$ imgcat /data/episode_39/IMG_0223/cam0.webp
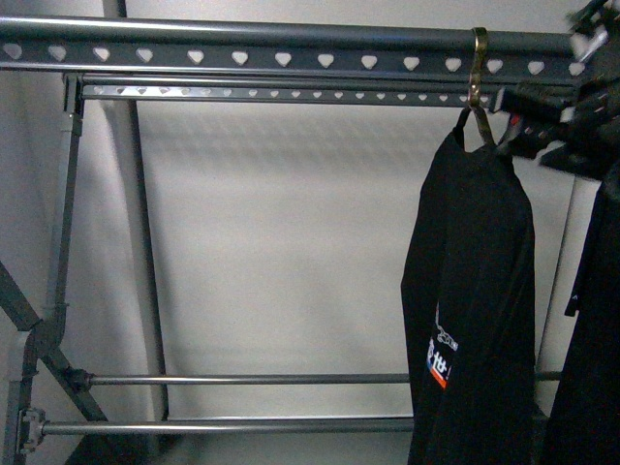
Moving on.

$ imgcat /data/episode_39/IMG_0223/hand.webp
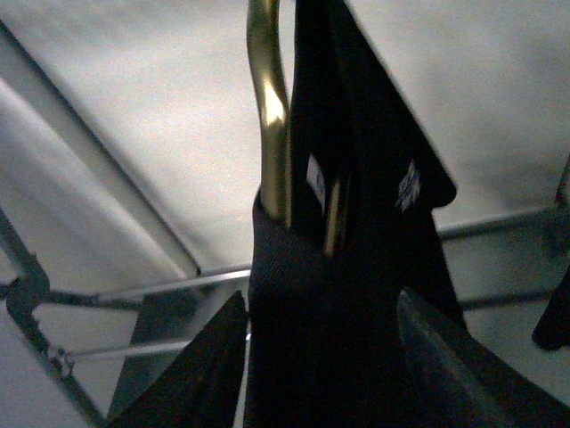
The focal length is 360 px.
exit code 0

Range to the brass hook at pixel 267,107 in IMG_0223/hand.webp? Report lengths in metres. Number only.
0.099
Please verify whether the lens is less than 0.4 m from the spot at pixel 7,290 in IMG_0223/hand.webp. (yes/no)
no
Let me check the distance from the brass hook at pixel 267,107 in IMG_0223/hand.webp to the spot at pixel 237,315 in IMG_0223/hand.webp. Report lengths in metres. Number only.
0.057
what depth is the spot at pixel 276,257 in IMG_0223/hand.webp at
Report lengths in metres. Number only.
0.093
